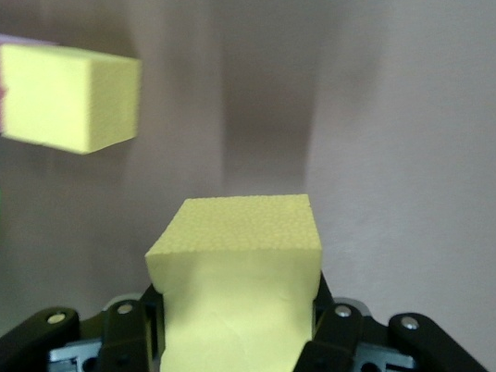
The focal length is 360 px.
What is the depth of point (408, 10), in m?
0.23
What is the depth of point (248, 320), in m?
0.12
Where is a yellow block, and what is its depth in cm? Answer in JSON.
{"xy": [233, 265], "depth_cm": 11.8}
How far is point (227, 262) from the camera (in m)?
0.12
